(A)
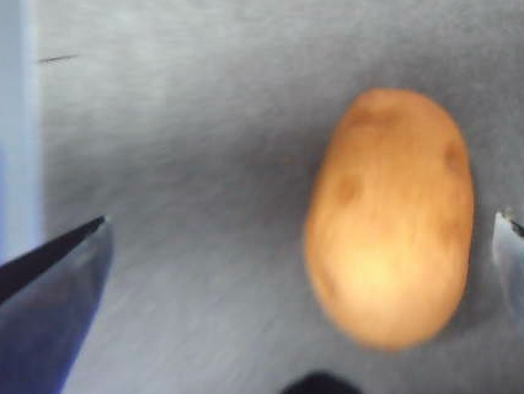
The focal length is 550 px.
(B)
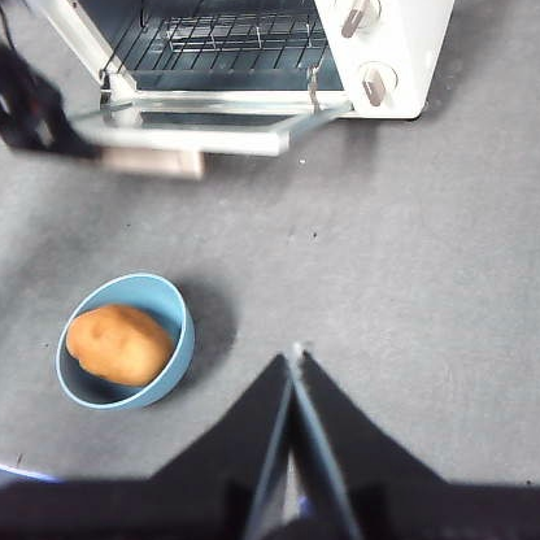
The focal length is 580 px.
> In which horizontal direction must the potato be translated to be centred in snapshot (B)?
right
